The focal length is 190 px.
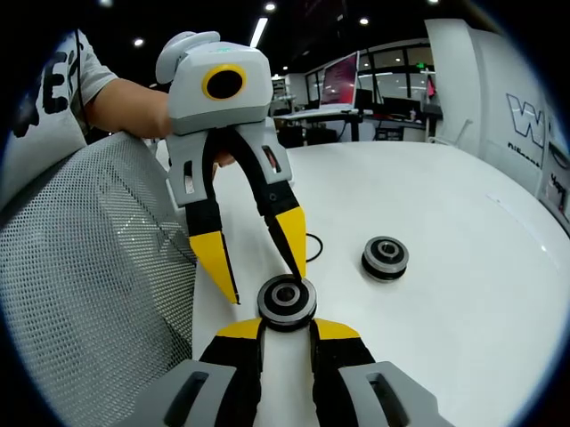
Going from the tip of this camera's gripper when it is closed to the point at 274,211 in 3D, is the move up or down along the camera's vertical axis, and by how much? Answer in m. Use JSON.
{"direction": "up", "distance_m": 0.071}

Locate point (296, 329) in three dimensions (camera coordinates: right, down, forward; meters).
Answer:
(0.006, 0.072, 0.116)

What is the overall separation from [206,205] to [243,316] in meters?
0.09

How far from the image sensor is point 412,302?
11.8 centimetres

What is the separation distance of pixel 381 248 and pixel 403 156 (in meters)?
0.44

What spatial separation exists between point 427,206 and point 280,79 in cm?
536.4

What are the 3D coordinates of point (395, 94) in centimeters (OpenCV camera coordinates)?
(199.9, -241.8, 239.7)

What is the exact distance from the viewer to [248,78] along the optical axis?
0.303ft

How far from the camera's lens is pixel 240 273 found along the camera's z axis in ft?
0.55

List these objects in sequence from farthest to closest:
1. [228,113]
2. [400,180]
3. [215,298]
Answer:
[400,180] → [215,298] → [228,113]

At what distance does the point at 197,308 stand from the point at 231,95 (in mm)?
167

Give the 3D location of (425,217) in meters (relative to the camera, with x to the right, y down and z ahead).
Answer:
(0.185, -0.011, 0.202)

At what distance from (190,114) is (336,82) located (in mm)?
756

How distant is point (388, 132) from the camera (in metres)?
1.60

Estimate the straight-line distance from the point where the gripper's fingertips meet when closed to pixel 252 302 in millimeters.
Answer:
36

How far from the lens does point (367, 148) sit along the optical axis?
1.643 ft

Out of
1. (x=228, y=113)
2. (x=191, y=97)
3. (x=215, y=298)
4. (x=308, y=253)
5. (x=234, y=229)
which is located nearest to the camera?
(x=191, y=97)

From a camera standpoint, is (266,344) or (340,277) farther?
(340,277)

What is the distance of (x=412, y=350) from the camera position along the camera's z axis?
8.7 cm

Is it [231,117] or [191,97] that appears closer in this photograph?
[191,97]

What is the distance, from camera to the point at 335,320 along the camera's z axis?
120 mm

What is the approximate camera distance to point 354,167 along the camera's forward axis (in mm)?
358

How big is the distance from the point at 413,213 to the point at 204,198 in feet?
0.80

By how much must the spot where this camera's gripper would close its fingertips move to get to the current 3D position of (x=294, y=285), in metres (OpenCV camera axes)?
(0.001, -0.020, 0.003)

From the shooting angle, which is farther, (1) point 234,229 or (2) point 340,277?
(1) point 234,229

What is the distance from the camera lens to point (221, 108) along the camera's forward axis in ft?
0.33

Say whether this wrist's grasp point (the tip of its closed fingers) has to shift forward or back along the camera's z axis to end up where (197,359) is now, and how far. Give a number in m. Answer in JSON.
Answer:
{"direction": "back", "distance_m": 0.025}
